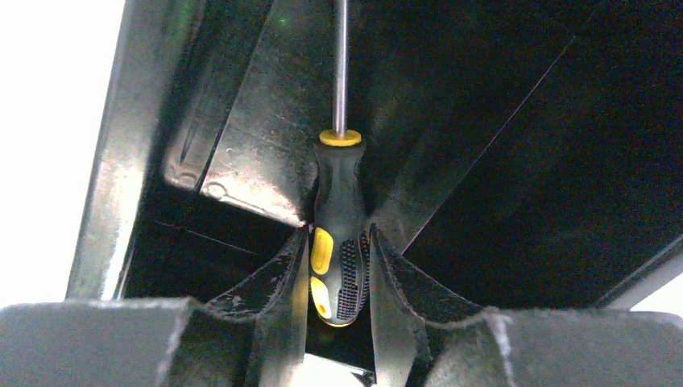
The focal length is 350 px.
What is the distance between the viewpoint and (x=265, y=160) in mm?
139

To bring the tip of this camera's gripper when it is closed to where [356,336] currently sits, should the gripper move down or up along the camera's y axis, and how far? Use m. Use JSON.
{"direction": "down", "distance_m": 0.046}

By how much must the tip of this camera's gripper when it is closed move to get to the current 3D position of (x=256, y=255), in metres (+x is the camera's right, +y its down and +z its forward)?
(-0.038, 0.011, 0.008)

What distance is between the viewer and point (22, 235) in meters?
0.15

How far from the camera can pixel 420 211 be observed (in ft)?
0.51

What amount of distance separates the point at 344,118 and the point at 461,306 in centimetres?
7.4

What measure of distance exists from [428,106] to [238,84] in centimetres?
7.0

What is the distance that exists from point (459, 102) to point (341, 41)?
0.05 metres

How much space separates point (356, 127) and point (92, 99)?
9.7 centimetres

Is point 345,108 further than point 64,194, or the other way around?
point 64,194

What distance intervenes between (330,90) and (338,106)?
0.033 feet

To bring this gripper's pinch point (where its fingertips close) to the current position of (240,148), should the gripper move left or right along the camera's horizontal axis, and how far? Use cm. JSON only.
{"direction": "left", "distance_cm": 3.9}

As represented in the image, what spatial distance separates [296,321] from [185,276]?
7.2cm

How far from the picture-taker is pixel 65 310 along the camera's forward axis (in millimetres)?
34

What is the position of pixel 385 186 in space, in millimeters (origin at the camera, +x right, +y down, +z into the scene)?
(17, -3, 148)

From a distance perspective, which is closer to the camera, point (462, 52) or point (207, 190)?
point (462, 52)

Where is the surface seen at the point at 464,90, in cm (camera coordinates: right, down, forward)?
(4.4, -3.8, 12.8)

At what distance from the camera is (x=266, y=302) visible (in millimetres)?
74

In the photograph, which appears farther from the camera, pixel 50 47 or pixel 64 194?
pixel 64 194

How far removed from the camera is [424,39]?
11.8 cm

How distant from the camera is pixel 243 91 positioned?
125 mm

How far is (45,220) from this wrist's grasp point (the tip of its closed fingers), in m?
0.13

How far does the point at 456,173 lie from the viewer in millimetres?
146

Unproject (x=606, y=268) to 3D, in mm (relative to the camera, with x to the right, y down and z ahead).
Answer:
(66, 19, 87)

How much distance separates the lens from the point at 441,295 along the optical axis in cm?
7.8
